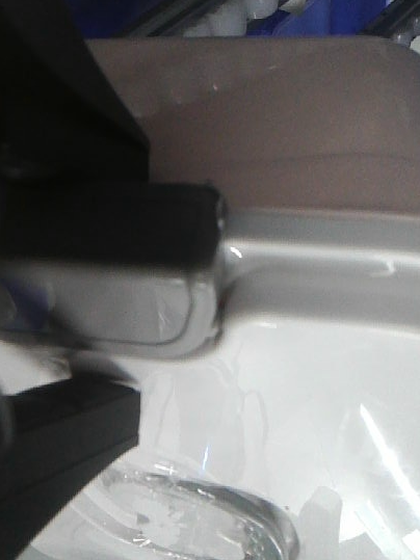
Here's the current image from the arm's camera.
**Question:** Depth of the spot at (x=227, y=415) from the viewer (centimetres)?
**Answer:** Roughly 12.7 cm

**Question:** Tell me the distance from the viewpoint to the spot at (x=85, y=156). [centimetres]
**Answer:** Roughly 8.9 cm

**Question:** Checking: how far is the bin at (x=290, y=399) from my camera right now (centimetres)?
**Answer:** Roughly 11.5 cm

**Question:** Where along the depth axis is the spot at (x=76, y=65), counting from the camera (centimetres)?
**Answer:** Roughly 7.9 cm

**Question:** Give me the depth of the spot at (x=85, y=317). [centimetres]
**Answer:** Roughly 10.0 cm

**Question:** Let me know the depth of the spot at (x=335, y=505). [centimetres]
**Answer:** Roughly 14.3 cm

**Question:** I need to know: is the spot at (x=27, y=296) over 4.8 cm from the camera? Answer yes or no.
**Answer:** Yes

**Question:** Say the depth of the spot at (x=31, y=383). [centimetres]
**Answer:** Roughly 14.0 cm

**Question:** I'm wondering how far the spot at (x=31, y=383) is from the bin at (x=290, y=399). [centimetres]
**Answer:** Roughly 7.1 cm

